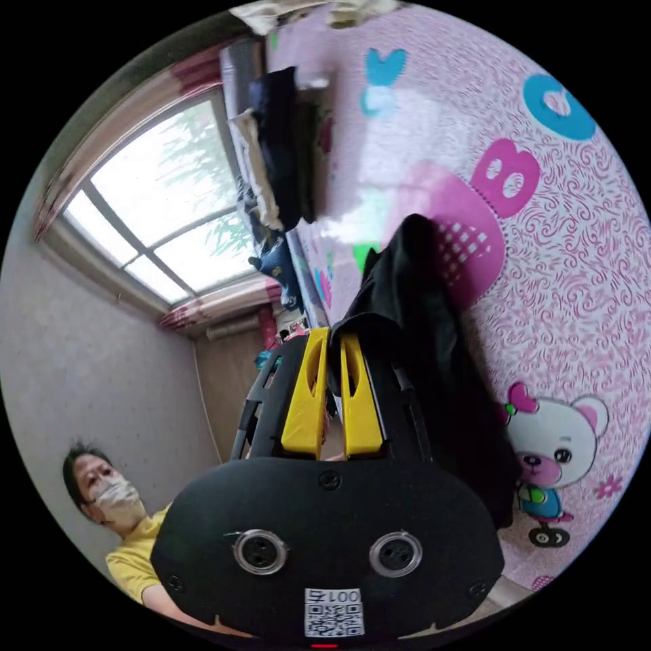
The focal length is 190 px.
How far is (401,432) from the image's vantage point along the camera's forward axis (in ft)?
0.202

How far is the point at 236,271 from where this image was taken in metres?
2.419

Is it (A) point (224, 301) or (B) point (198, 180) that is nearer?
(B) point (198, 180)

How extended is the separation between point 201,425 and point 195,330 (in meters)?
1.557

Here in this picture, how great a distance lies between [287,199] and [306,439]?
525 millimetres

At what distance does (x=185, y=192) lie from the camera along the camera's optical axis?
3.941ft

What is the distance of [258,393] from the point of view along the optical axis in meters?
0.077

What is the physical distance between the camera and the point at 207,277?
226.9 centimetres

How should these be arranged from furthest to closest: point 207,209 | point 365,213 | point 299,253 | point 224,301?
1. point 224,301
2. point 207,209
3. point 299,253
4. point 365,213

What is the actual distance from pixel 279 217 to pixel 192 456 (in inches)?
123.83

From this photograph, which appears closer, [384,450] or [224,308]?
[384,450]

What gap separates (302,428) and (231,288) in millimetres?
2658

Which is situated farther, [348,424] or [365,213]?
[365,213]

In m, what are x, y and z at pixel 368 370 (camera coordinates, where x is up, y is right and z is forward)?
(-0.018, 0.019, 0.087)

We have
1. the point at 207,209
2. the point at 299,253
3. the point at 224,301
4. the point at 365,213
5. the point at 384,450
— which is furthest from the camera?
the point at 224,301

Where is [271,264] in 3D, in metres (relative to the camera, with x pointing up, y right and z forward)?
(0.451, -0.375, 1.202)

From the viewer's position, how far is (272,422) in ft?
0.215

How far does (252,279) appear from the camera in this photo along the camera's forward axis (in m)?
2.387

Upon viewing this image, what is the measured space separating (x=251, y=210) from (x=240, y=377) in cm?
250.3

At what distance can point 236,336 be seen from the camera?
9.770 ft

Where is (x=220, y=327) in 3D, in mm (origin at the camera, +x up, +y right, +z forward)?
(70, -1750, 2827)

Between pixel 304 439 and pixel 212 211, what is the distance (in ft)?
7.446

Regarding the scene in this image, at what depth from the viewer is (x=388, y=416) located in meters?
0.067
